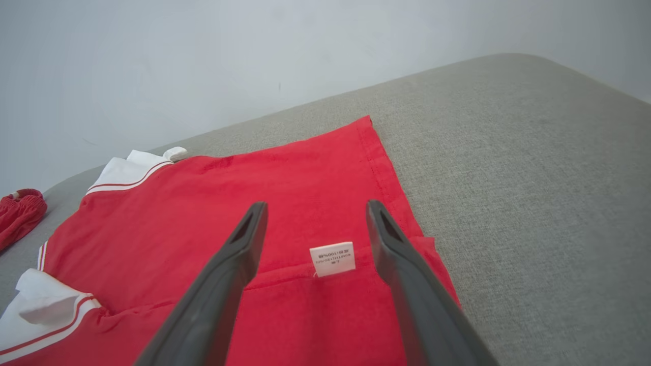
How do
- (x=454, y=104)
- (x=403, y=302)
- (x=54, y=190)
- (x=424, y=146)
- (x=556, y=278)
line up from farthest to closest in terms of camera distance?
(x=54, y=190) > (x=454, y=104) > (x=424, y=146) > (x=556, y=278) > (x=403, y=302)

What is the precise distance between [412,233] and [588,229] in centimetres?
10.8

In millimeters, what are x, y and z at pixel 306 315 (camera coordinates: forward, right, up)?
(158, -11, -86)

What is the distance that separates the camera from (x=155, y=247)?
9.27 inches

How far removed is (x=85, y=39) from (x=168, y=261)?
591 millimetres

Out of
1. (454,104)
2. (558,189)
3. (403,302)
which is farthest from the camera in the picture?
(454,104)

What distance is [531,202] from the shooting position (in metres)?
0.175

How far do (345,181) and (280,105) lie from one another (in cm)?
41.8

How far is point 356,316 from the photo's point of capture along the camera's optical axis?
0.151 metres

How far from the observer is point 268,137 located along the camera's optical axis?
348mm

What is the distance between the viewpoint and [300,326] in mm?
154

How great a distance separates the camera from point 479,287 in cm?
14.7

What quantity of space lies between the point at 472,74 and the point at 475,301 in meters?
0.327

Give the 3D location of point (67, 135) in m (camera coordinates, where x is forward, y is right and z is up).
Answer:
(0.644, -0.694, 0.124)

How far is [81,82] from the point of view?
0.556 m

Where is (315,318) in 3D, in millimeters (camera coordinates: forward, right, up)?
(156, -6, -86)

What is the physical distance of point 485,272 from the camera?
152 mm

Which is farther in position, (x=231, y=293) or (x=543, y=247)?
(x=543, y=247)

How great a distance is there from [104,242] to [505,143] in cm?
41.8

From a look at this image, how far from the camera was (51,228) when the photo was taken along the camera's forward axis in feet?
1.107

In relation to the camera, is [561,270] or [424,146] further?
[424,146]

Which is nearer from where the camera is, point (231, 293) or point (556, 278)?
point (231, 293)

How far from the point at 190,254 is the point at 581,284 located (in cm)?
27.6
